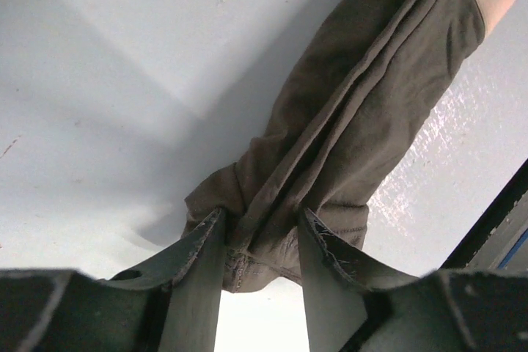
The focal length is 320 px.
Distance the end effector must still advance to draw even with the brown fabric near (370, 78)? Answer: That'd be 5.1 cm.
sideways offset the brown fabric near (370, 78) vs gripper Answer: For the brown fabric near (370, 78): 5.2 cm right.
